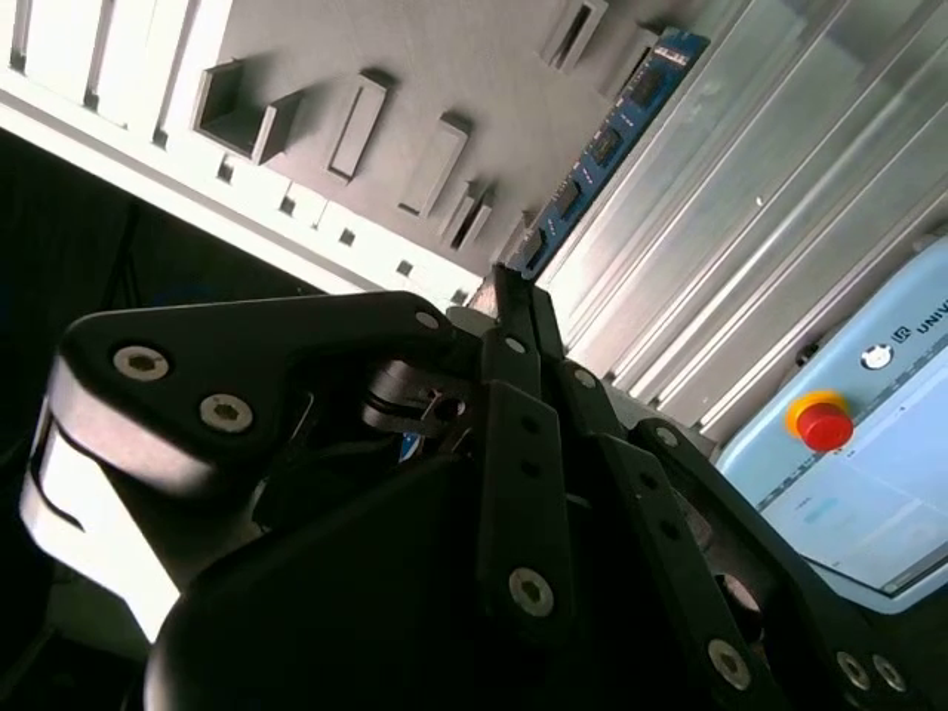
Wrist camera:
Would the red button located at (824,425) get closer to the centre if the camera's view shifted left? no
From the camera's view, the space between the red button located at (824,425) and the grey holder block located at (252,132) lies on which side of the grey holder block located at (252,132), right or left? right
